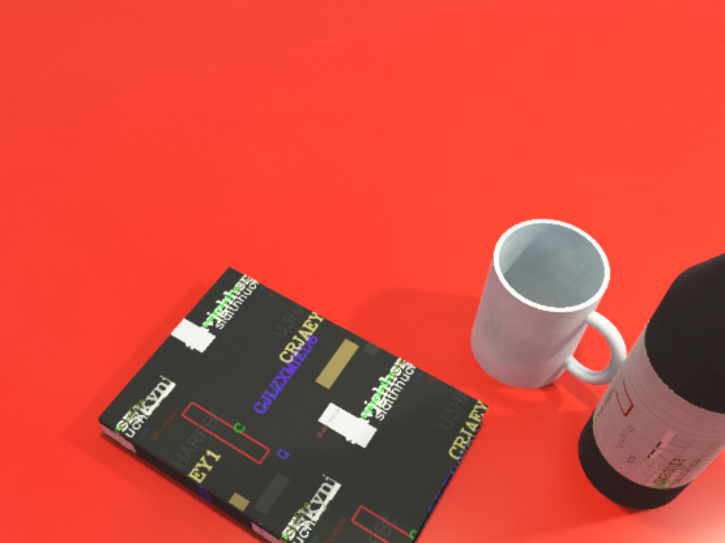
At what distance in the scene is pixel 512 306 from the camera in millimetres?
545

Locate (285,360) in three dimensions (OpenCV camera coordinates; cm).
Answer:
(-5.6, 6.5, 59.2)

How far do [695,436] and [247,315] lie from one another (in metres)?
0.317

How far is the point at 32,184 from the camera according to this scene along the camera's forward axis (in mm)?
717

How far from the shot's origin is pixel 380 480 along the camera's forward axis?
543 mm

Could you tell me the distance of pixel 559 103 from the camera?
2.625ft

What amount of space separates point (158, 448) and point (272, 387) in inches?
3.50

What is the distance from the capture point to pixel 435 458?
0.553 meters

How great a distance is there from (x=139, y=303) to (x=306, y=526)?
9.29 inches

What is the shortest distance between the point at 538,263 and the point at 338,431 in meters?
0.195

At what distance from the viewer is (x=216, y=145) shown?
752mm

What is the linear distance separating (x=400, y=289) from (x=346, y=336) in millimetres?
81

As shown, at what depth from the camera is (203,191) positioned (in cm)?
71.9

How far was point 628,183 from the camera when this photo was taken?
742mm

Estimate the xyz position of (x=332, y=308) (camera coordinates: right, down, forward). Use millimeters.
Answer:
(-24, 30, 653)

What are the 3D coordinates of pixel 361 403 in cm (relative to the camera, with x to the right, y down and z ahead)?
(-0.1, 9.4, 57.5)

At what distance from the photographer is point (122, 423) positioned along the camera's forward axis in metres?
0.558
